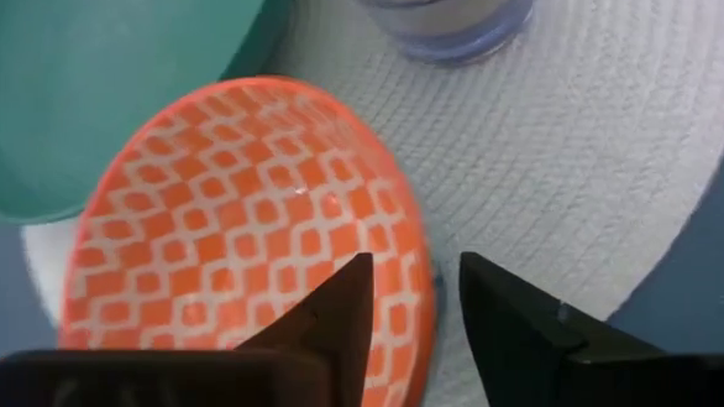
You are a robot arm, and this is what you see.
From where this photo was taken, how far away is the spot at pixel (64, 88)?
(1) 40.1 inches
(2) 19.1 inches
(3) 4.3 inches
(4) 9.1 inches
4
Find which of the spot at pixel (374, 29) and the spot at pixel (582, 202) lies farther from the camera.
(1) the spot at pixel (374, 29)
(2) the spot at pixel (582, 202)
1
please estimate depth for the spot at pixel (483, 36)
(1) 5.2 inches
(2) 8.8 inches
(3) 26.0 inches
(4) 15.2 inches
1
